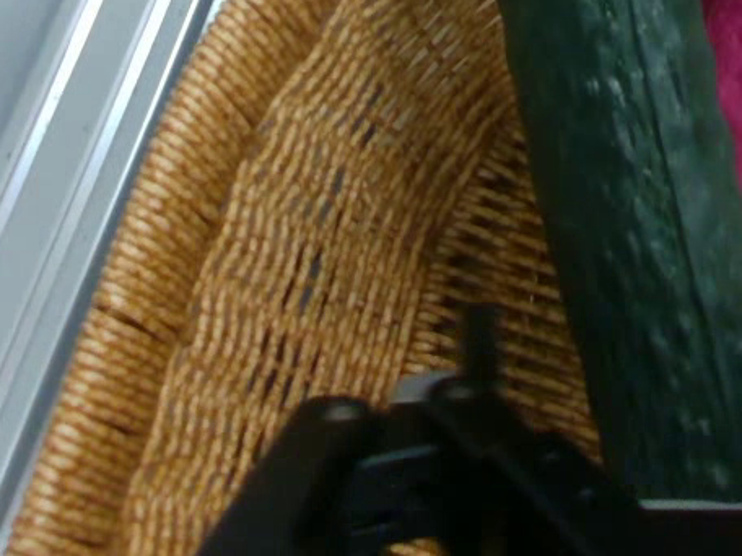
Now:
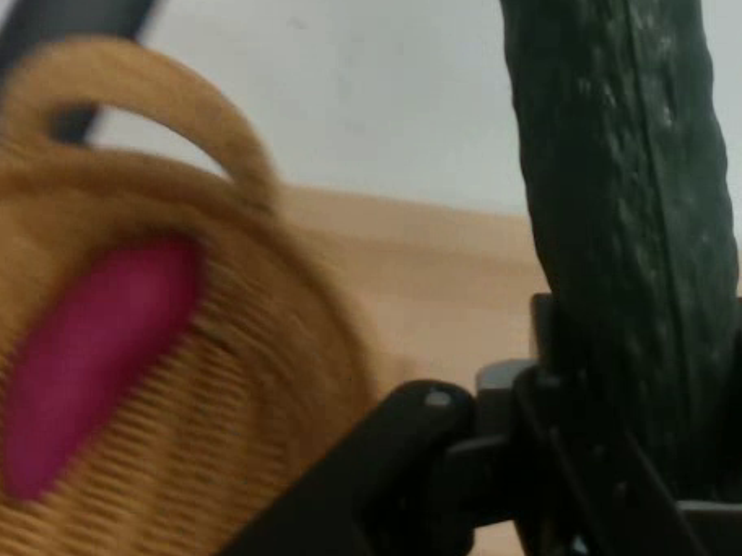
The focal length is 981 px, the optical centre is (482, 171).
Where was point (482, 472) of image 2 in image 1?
moved
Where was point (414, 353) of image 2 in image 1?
out of view
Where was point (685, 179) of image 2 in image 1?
moved
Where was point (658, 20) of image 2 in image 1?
moved
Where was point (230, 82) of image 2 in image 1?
out of view
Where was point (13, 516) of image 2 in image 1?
hidden
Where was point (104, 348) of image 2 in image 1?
out of view
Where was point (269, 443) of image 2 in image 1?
out of view
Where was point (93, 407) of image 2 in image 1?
out of view
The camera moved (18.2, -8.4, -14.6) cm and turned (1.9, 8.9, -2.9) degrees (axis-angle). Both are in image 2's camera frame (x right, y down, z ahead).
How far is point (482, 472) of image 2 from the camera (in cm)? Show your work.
Match in image 1: it moved, so can't triangulate
Estimated depth ≈ 13.1 cm
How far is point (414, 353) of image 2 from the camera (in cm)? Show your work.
Match in image 1: out of view, so can't triangulate
Estimated depth ≈ 40.6 cm
